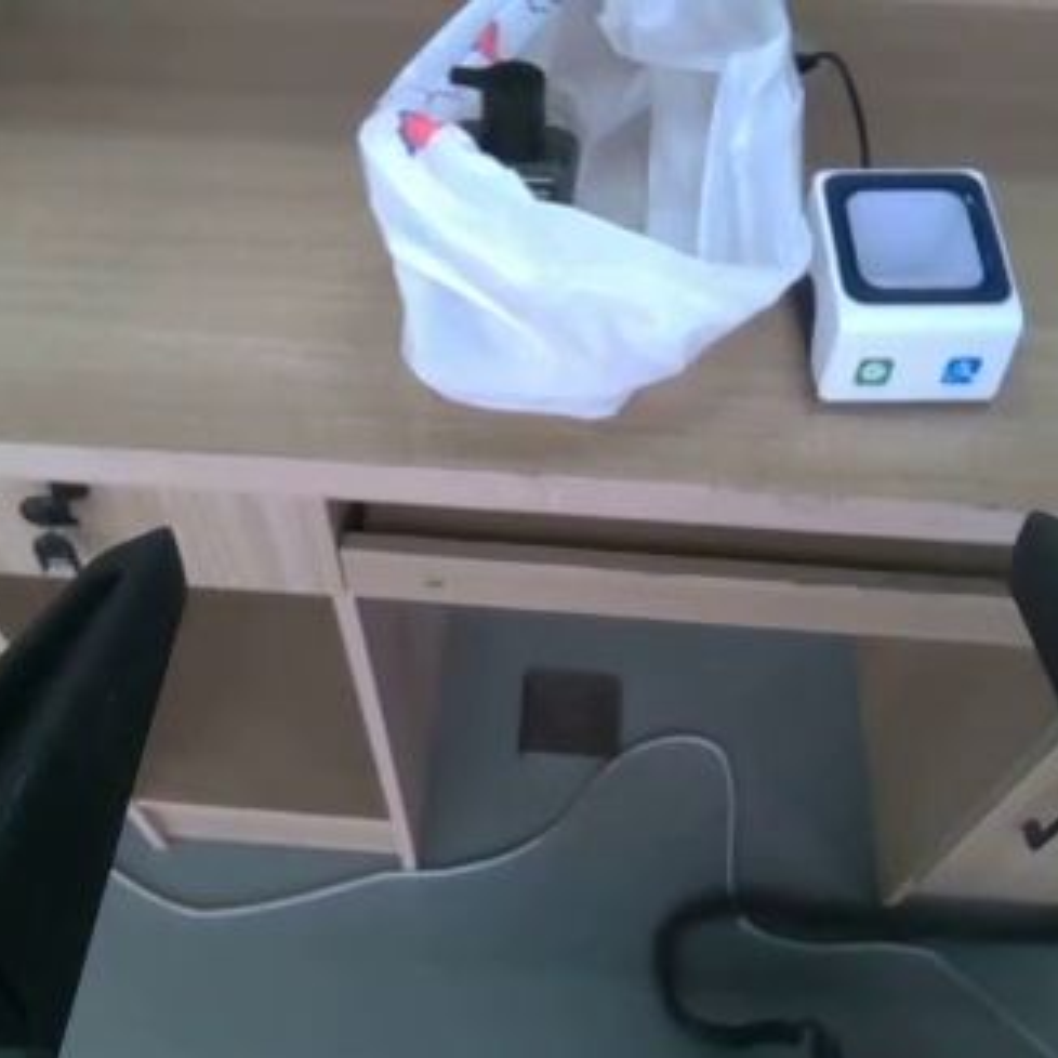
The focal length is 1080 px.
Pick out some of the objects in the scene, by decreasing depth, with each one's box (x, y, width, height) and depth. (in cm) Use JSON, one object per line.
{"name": "white plastic bag", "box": [360, 0, 451, 419], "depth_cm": 60.1}
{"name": "white square device", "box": [808, 169, 214, 233], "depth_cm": 53.1}

